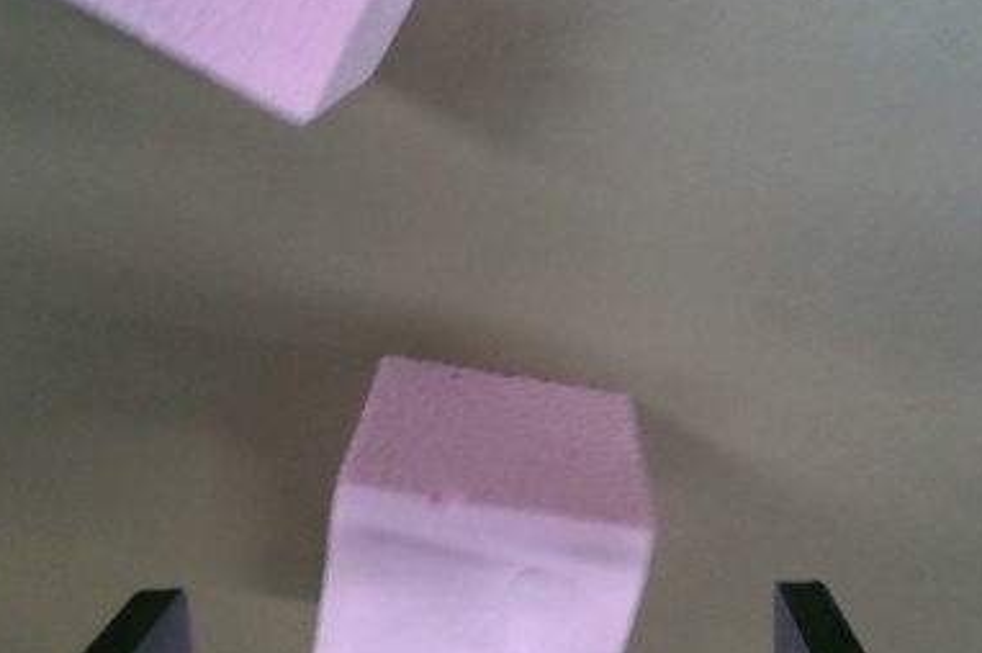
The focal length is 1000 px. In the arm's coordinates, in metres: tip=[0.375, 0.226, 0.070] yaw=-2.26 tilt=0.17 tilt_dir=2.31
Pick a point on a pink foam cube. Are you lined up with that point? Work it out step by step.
Pink foam cube: pixel (482, 608)
Spot straight below the gripper: (493, 535)
Gap right in the image ≈ -0.003 m
Gap up in the image ≈ -0.015 m
Image right, in the arm's axes = (cos(yaw), sin(yaw)) = (cos(-2.26), sin(-2.26)) = (-0.636, -0.772)
Image up, in the arm's axes = (-sin(yaw), cos(yaw)) = (0.772, -0.636)
Move = gap right × image right + gap up × image up = -0.003 × (-0.636, -0.772) + (-0.015) × (0.772, -0.636) = (-0.010, 0.012) m
Goal = tip + move = (0.375, 0.226) + (-0.010, 0.012) = (0.365, 0.238) m
Distance to move = √((-0.010)² + 0.012²) = 0.016 m
Lined up (within 0.02 m)? 0.016 < 0.02, so yes
